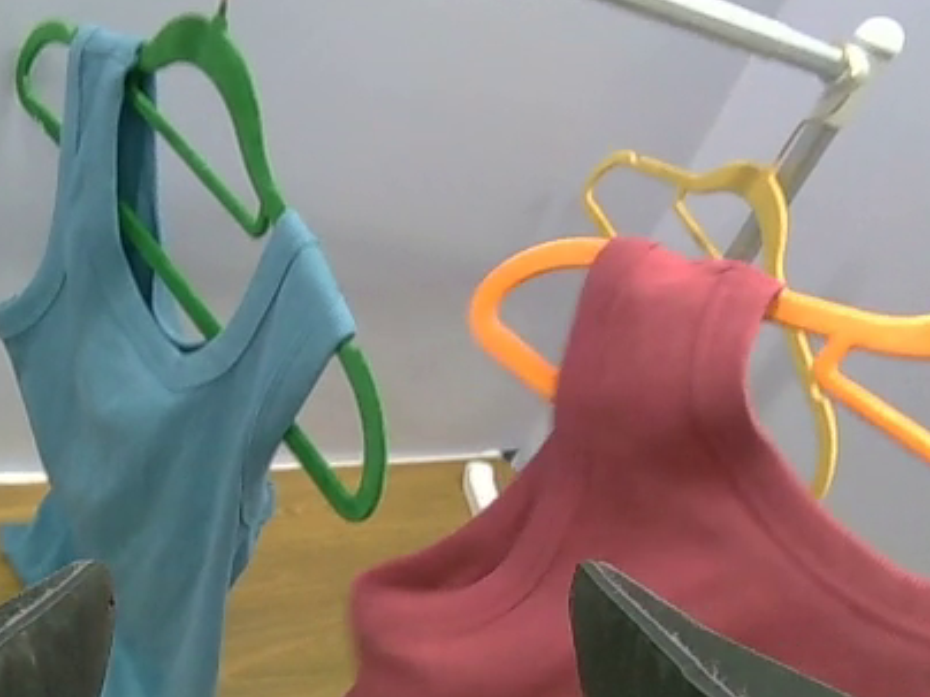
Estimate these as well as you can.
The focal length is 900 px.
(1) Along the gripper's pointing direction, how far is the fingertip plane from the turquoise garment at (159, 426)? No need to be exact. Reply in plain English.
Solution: In the pointing direction, the distance still to close between the jaws and the turquoise garment at (159, 426) is 26 centimetres.
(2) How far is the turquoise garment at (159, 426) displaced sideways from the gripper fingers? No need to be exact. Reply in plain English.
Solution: With respect to the gripper tips, the lateral displacement of the turquoise garment at (159, 426) is 11 centimetres left.
